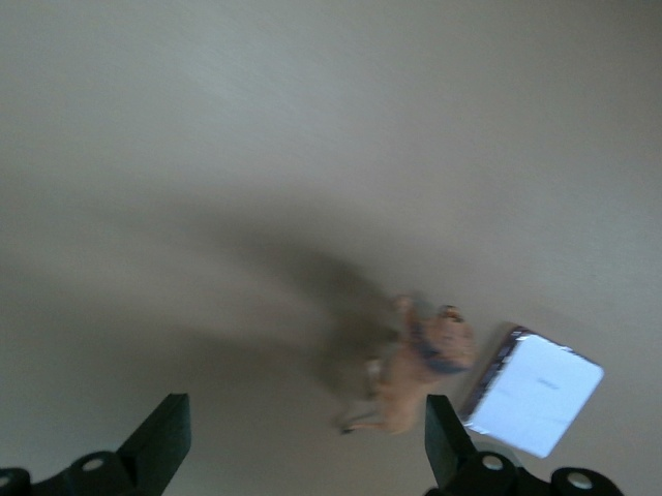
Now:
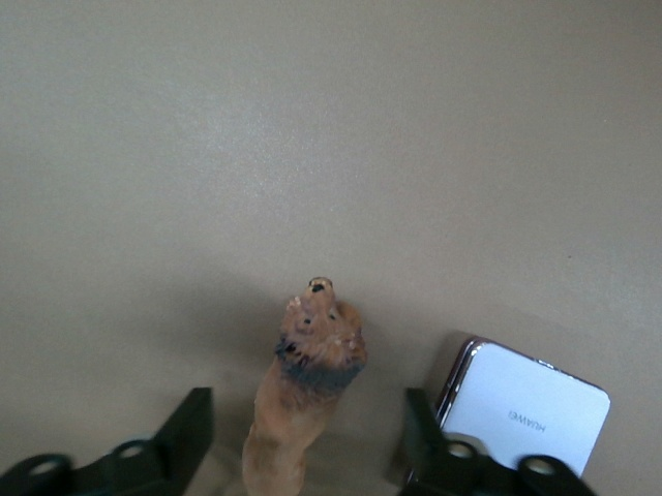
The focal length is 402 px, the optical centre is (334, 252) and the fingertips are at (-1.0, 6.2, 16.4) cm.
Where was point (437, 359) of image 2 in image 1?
[492, 338]
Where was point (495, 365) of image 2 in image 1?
[533, 348]
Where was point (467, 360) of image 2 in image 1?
[515, 344]
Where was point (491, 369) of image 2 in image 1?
[530, 351]
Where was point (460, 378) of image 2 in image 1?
[510, 356]
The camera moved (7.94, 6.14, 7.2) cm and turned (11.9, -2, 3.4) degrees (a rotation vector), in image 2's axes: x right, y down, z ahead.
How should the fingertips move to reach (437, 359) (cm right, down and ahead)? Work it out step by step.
In image 1: (492, 338)
Lens distortion: small
Corrected for the turn = (492, 338) rotated by (-11.9, 2, -3.4) degrees = (528, 422)
Shift in x = 528 - 437 = 91 px
Pixels from centre = 528 - 334 = 194 px
Depth = (focal length * move right - pixels from centre * move ahead) / shift = (402 * 7.94 - 194 * 7.2) / 91 = (3191.88 - 1396.8) / 91 = 1795.08 / 91 = 19.7 cm
Right of the camera = (x - centre x) * depth / focal length = (437 - 334) * 19.7 / 402 = 5.0 cm
Down from the camera = (y - centre y) * depth / focal length = (359 - 252) * 19.7 / 402 = 5.2 cm
Offset = (right, down, depth) - fingertips = (5.0, 5.2, 19.7) - (-1.0, 6.2, 16.4) = (6.0, -1.0, 3.3) cm
Is that point where the fingertips would close? no
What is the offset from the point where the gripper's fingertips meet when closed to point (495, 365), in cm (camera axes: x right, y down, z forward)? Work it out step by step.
In image 1: (533, 348)
Lens distortion: small
Corrected for the turn = (533, 348) rotated by (-11.9, 2, -3.4) degrees = (575, 431)
Shift in x = 575 - 495 = 80 px
Pixels from centre = 575 - 334 = 241 px
Depth = (focal length * move right - pixels from centre * move ahead) / shift = (402 * 7.94 - 241 * 7.2) / 80 = (3191.88 - 1735.2) / 80 = 1456.68 / 80 = 18.2 cm
Right of the camera = (x - centre x) * depth / focal length = (495 - 334) * 18.2 / 402 = 7.3 cm
Down from the camera = (y - centre y) * depth / focal length = (365 - 252) * 18.2 / 402 = 5.1 cm
Offset = (right, down, depth) - fingertips = (7.3, 5.1, 18.2) - (-1.0, 6.2, 16.4) = (8.3, -1.1, 1.8) cm
Is that point where the fingertips would close? no
